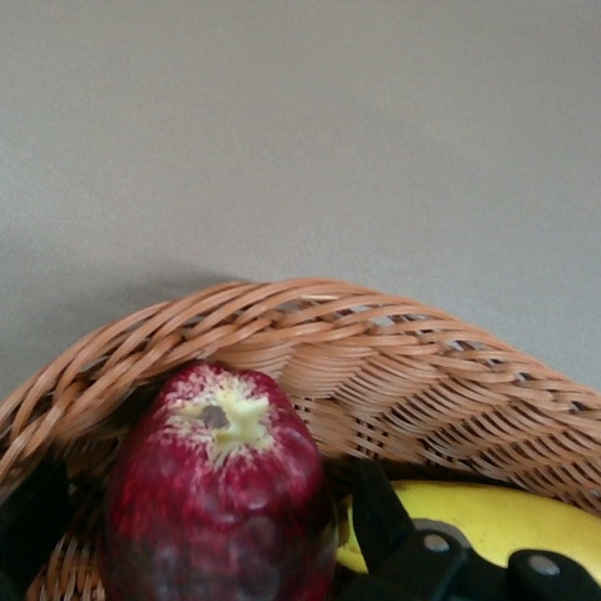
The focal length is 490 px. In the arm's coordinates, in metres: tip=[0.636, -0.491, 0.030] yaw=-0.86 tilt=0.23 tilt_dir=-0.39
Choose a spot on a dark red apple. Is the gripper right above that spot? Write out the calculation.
Dark red apple: pixel (212, 483)
Where the gripper would land: (210, 489)
Error right in the picture ~ -0.006 m
Error up in the picture ~ 0.021 m
Picture right, in the arm's axes = (cos(yaw), sin(yaw)) = (cos(-0.86), sin(-0.86)) = (0.652, -0.758)
Picture up, in the arm's axes = (-sin(yaw), cos(yaw)) = (0.758, 0.652)
Move = error right * picture right + error up * picture up = -0.006 * (0.652, -0.758) + 0.021 * (0.758, 0.652) = (0.012, 0.018) m
New position = tip + move = (0.636, -0.491) + (0.012, 0.018) = (0.648, -0.473) m
Length of the move = sqrt(0.012**2 + 0.018**2) = 0.022 m
Lined up (within 0.02 m)? 0.022 >= 0.02, so no
